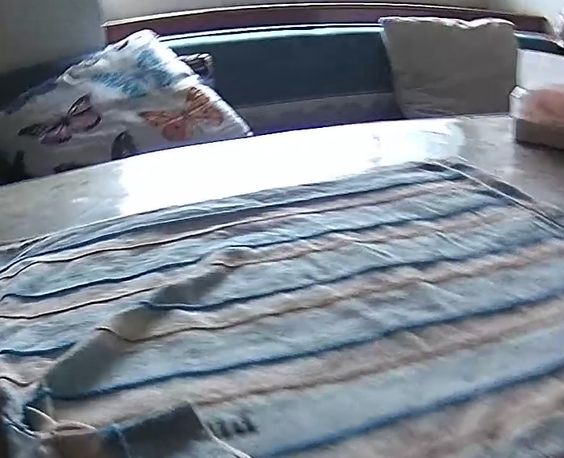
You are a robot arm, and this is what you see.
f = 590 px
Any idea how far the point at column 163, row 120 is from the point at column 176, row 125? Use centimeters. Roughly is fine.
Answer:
4 centimeters
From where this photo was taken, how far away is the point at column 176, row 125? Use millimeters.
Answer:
1586 millimeters
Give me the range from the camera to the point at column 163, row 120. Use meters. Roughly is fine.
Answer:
1.58 meters
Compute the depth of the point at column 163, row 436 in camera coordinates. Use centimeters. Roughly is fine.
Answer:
21 centimeters
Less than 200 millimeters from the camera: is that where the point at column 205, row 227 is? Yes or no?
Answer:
No
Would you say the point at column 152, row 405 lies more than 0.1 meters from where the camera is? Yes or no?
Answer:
Yes
